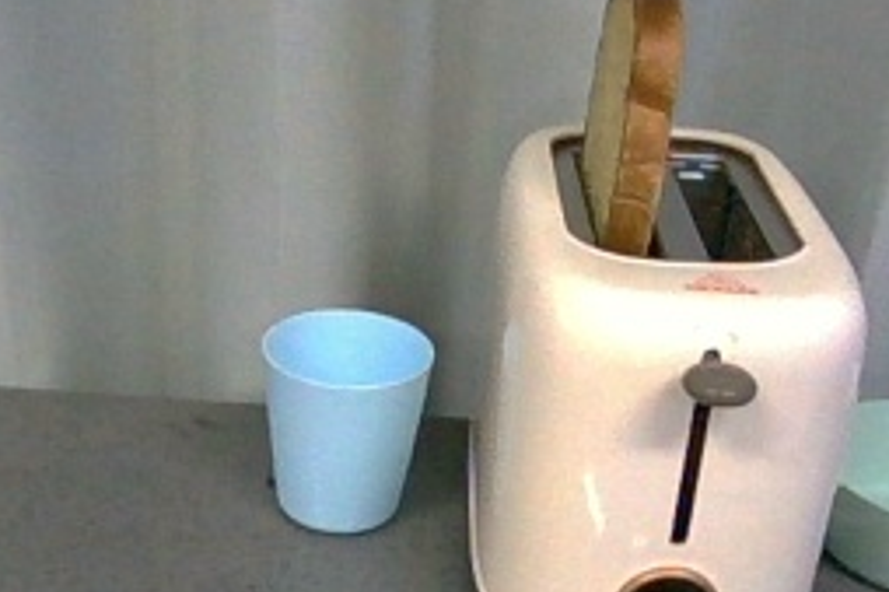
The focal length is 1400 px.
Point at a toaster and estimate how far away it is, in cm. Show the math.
Location: (663, 422)
Edges: (490, 378), (848, 420)
Size in pixels = sqrt((848 - 490)^2 + (420 - 378)^2) = 360 px
Real size: about 13.2 cm
Distance = focal length * real size / size in pixels = 1400 * 13.2 / 360 = 51.3 cm
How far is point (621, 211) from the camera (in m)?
0.538
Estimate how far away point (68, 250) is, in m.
0.737
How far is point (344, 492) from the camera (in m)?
0.638
